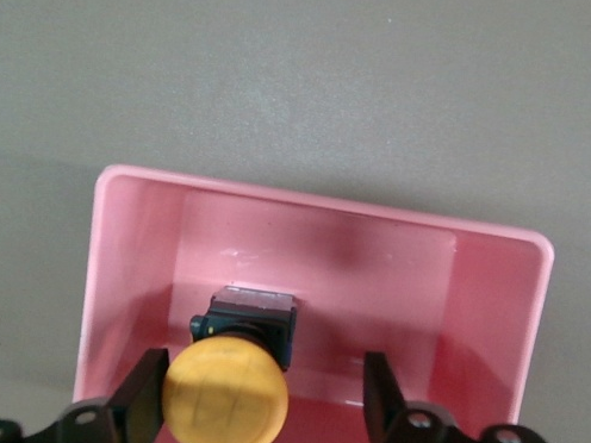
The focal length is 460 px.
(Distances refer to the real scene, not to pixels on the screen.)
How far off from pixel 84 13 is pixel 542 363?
0.268m

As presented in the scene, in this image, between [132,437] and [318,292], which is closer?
[132,437]

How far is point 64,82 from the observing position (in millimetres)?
211

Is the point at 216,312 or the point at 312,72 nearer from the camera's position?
the point at 216,312

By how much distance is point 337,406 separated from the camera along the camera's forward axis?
22.1cm

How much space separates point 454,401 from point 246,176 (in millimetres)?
132

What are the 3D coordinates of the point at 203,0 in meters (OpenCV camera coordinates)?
(-0.042, -0.100, 0.204)

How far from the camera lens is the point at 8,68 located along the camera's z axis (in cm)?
21.2

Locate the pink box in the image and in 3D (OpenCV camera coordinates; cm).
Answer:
[487, 300], at (7.5, 3.1, 17.8)

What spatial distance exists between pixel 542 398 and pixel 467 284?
0.075 metres

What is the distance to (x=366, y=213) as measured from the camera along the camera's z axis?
15.3 centimetres

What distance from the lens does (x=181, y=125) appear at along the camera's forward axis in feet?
0.692

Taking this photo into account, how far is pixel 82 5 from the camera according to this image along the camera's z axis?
20.7 cm

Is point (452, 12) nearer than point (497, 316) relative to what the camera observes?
No

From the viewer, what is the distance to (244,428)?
14.1cm

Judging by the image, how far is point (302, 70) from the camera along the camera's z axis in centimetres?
20.5

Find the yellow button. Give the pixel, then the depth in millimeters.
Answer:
(225,398), 141 millimeters

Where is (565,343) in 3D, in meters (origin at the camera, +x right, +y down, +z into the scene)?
(0.126, 0.057, 0.215)

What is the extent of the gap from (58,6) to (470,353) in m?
0.236
